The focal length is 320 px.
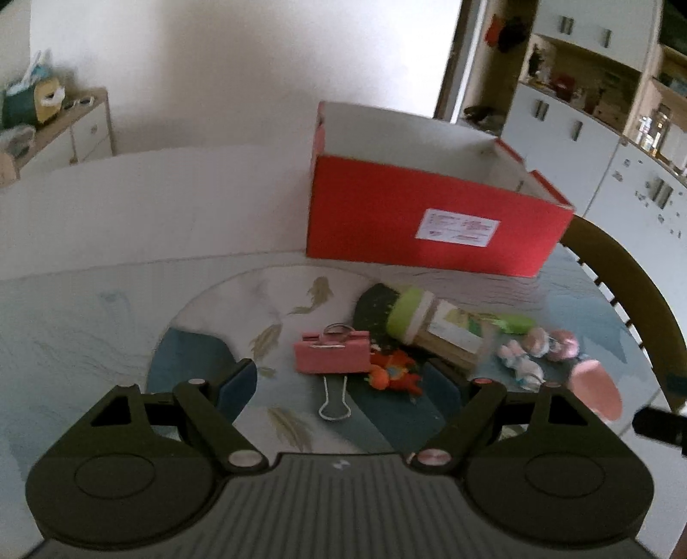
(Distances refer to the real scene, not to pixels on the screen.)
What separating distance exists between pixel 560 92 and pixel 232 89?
2261 mm

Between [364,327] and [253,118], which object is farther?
[253,118]

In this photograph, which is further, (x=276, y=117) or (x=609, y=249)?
(x=276, y=117)

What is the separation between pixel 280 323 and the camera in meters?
0.240

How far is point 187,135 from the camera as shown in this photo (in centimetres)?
96.3

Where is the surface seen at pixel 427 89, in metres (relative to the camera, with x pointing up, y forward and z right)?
(0.764, 1.055, 0.345)

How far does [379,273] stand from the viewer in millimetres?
299

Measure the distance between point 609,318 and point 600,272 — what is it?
7.85 inches

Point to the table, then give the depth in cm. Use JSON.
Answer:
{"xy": [107, 272], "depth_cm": 24.5}

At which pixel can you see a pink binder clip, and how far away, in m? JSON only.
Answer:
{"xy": [332, 357], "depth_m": 0.200}

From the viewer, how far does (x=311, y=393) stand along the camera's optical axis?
201 millimetres

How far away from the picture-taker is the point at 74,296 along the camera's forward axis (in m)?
0.218

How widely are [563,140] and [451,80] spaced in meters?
1.317

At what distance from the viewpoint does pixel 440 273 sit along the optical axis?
31.3 centimetres

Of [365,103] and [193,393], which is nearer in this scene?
[193,393]

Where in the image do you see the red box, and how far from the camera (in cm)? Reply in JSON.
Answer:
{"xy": [430, 228], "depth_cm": 27.6}

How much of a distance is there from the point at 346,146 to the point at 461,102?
269.0 centimetres

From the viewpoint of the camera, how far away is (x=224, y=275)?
266 millimetres

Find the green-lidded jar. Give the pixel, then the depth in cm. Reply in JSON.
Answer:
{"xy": [434, 331], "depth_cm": 21.3}

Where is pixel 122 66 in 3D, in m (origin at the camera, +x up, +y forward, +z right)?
(0.725, 0.689, -0.723)

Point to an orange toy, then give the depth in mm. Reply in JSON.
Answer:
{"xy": [393, 374], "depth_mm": 209}

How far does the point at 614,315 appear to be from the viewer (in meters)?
0.311
